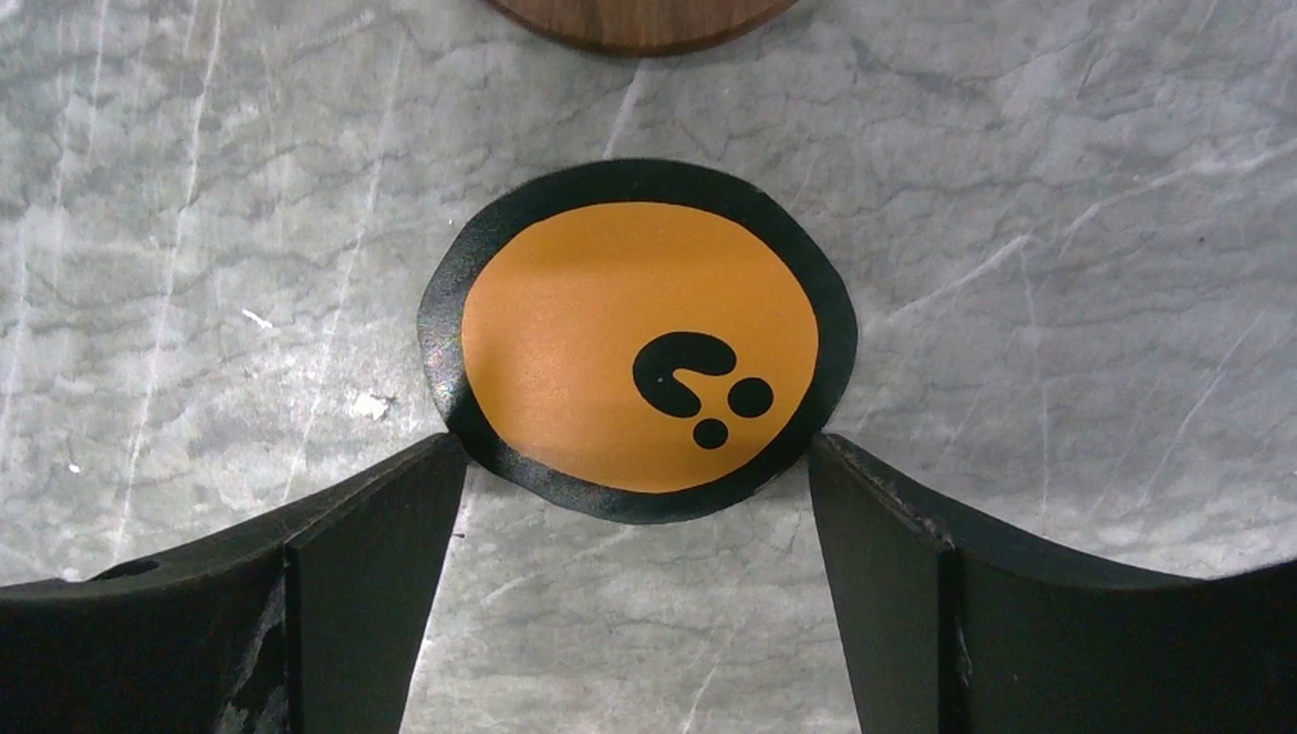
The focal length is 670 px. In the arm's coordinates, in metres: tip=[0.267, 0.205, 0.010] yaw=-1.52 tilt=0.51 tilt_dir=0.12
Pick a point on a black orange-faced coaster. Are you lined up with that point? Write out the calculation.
Black orange-faced coaster: at (637, 317)
Spot straight below the gripper: (635, 445)
Gap right in the picture ≈ 0.002 m
Gap up in the picture ≈ 0.030 m
Picture right, in the arm's axes = (cos(yaw), sin(yaw)) = (cos(-1.52), sin(-1.52)) = (0.051, -0.999)
Picture up, in the arm's axes = (-sin(yaw), cos(yaw)) = (0.999, 0.051)
Move = gap right · picture right + gap up · picture up = 0.002 · (0.051, -0.999) + 0.030 · (0.999, 0.051) = (0.030, 0.000) m
Target = tip + move = (0.267, 0.205) + (0.030, 0.000) = (0.297, 0.205) m
Distance to move = √(0.030² + 0.000²) = 0.030 m
Lined up (within 0.02 m)? 0.030 ≥ 0.02, so no
